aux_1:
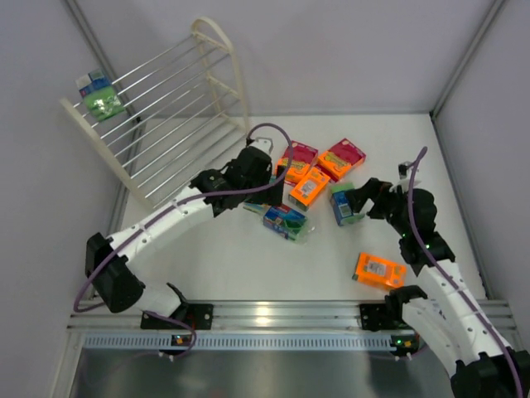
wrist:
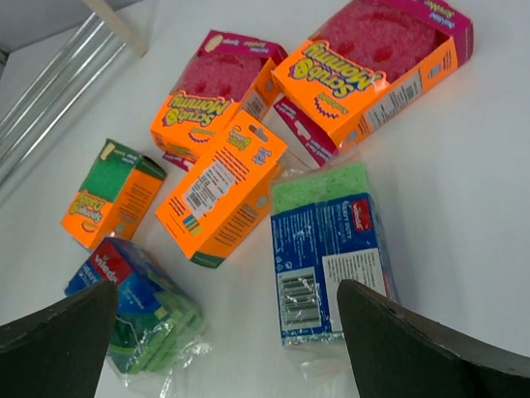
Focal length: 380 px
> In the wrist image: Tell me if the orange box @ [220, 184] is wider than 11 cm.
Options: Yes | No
No
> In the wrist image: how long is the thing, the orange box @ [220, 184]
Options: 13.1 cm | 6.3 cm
13.1 cm
